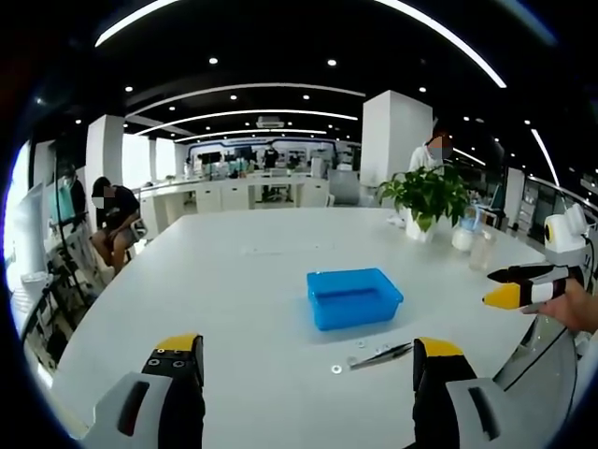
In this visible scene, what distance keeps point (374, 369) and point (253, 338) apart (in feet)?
0.68

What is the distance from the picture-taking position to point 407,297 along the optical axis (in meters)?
0.41

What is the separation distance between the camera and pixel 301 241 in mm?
697

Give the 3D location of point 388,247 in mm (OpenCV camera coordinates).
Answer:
(282, 18, 679)

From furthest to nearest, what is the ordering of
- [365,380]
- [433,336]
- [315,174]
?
[315,174], [433,336], [365,380]

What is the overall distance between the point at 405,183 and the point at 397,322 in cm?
57.1

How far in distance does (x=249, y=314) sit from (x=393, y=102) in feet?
10.14

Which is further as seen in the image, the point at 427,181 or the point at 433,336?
the point at 427,181

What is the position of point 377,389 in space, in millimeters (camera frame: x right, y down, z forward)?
(96, 213, 216)

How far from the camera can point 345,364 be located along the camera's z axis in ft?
0.87

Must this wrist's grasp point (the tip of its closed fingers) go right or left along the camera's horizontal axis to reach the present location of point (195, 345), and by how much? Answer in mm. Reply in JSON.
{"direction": "left", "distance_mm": 64}

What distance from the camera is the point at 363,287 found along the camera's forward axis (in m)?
0.44

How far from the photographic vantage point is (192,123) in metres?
3.92

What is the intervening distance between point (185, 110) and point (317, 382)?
5.06 m

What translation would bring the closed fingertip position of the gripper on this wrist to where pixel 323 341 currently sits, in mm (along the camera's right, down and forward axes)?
(19, 112, 193)

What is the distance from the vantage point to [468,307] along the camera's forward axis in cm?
35.8

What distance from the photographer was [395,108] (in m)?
2.18

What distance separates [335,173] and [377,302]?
234.9cm

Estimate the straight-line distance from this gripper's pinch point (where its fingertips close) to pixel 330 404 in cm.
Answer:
18.2

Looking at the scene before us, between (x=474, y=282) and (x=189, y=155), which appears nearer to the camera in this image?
(x=474, y=282)

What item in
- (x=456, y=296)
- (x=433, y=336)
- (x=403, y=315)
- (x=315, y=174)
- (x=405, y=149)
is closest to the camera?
(x=433, y=336)

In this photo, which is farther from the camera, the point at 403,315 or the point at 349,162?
the point at 349,162

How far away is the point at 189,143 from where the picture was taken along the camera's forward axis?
4472 mm

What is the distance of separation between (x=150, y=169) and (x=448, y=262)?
568.5 centimetres

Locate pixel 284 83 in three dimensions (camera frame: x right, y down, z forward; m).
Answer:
(-0.451, -2.741, 2.578)

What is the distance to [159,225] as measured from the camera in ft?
7.66

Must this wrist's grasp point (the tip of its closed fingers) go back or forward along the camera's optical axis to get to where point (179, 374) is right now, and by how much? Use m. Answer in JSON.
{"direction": "back", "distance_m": 0.060}
